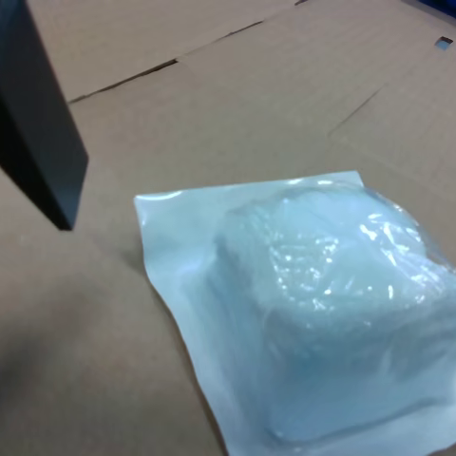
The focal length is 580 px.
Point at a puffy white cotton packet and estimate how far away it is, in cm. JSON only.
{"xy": [326, 320], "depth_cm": 11.1}
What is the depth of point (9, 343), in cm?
12.3
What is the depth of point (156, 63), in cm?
23.9
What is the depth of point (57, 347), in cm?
12.6
